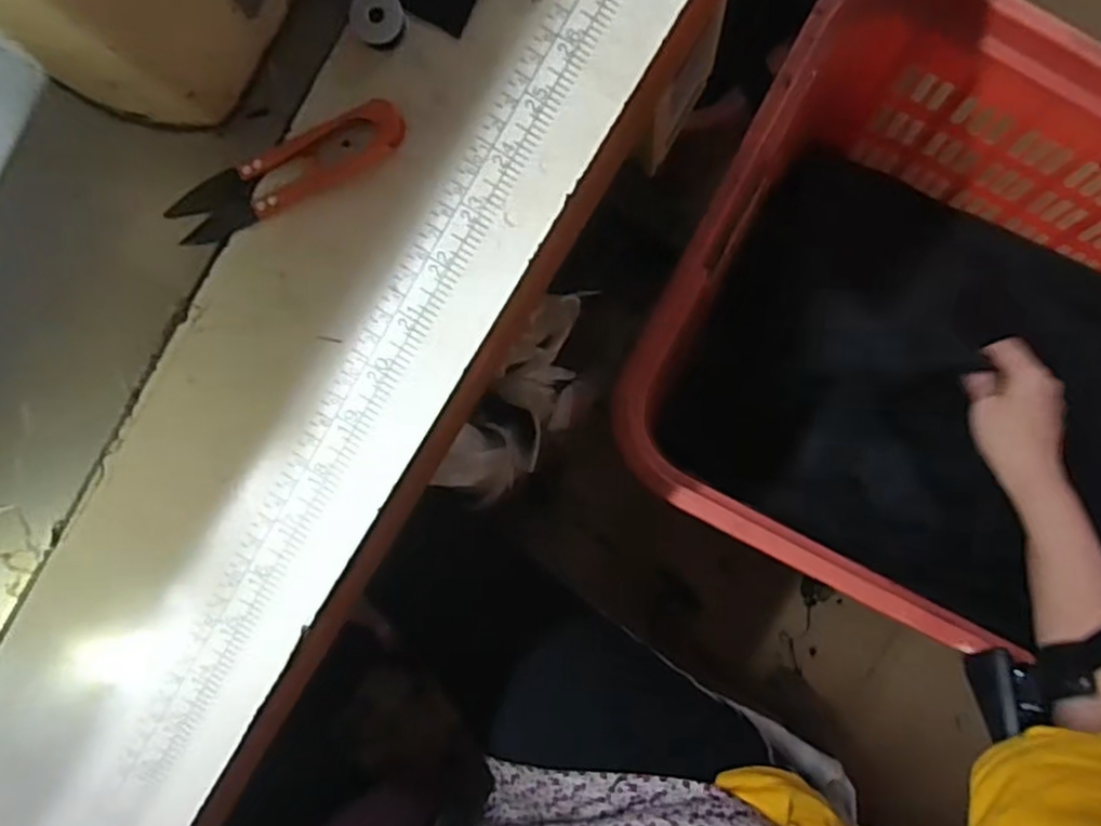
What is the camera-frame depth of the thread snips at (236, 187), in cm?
27.8
